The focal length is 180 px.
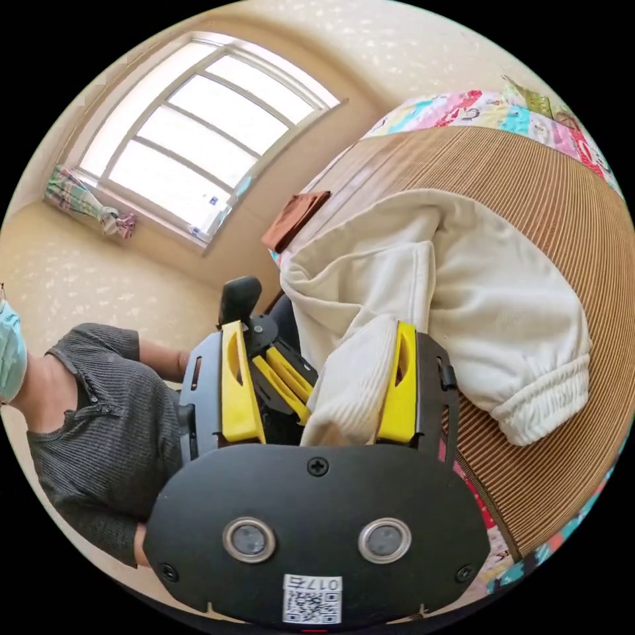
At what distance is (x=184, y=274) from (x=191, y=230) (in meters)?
0.45

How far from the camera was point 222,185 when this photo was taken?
138.3 centimetres

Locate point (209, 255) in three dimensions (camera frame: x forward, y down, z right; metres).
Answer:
(1.603, -0.692, -1.090)

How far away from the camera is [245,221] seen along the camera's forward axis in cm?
154.8

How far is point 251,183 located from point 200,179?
0.56m

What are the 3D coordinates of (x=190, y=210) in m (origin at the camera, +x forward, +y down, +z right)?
(1.389, -1.139, -1.272)

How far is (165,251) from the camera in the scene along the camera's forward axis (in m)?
1.38

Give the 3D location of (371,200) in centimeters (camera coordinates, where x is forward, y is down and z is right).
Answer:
(54.0, -42.5, 18.3)

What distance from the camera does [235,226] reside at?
60.85 inches

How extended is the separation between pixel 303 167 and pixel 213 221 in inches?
40.31

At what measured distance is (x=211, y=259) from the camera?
1633 mm

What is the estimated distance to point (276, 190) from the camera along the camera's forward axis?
1469mm

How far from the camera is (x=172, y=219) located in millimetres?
1336

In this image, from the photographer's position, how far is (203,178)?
126.6cm

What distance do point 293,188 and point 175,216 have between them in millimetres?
1217

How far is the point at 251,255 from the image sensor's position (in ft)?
5.74

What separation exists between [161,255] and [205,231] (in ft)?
1.70

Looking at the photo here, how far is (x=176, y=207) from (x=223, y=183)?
541 millimetres
